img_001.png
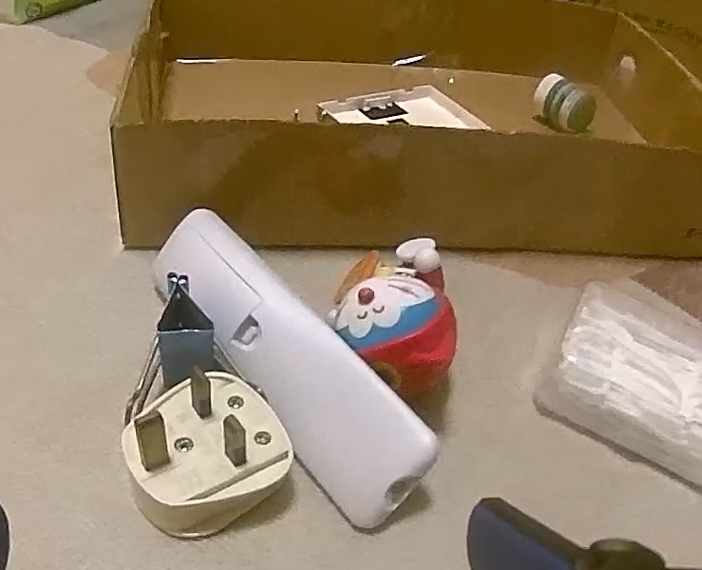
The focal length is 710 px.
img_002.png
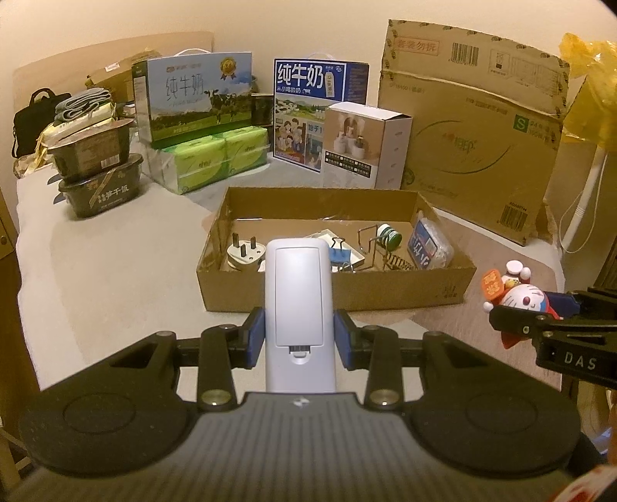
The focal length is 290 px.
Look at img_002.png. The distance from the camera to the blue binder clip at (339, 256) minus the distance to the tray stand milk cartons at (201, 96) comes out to -16 cm.
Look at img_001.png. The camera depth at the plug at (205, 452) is 21 cm.
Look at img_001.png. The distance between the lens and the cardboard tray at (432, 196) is 31 cm.
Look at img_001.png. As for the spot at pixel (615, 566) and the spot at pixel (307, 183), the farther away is the spot at pixel (307, 183).
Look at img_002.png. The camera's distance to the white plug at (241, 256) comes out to 38 cm.
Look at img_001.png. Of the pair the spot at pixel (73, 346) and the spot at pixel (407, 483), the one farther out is the spot at pixel (73, 346).
